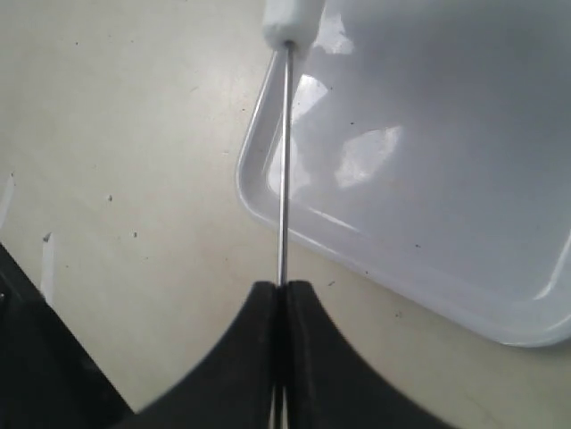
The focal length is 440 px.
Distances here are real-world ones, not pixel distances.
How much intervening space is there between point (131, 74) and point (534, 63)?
11.87 inches

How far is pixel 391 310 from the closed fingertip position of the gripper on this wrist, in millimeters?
116

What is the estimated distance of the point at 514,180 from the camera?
0.194 metres

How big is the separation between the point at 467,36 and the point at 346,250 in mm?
121

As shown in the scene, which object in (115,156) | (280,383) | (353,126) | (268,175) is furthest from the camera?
(115,156)

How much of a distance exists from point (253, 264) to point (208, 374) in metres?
0.202

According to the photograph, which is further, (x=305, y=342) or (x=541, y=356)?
(x=541, y=356)

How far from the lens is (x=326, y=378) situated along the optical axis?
2.88 inches

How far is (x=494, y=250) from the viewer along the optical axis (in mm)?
195

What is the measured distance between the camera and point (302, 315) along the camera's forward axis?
0.095 m

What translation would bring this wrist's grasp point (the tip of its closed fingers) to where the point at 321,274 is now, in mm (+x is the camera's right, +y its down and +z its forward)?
(21, 12, 125)

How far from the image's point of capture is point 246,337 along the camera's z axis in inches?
3.41

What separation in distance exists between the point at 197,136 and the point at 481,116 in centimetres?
19.1

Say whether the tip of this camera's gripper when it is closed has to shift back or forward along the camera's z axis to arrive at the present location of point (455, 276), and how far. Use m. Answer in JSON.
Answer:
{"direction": "forward", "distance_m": 0.083}

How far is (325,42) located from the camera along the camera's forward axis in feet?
0.857

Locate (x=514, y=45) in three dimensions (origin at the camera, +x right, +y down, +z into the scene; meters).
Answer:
(0.104, -0.068, 0.200)

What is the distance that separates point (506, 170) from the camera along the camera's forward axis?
0.196 metres

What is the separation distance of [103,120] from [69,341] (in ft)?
0.639

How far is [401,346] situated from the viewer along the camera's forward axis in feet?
0.706

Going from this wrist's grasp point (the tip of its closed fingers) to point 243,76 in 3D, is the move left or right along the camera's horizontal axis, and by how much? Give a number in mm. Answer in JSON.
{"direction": "left", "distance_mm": 27}

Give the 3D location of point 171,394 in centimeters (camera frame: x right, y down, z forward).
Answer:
(-1.7, 3.0, 6.7)

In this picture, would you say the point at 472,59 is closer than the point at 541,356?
No

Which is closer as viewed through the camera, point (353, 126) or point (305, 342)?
point (305, 342)

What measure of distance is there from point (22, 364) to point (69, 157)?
0.201 m

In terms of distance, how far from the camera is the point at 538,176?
0.189 m

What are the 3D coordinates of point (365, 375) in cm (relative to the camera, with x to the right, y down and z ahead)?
(1.4, 3.0, 7.4)

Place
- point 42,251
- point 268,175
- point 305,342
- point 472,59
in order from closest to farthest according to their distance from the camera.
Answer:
point 305,342 < point 472,59 < point 268,175 < point 42,251
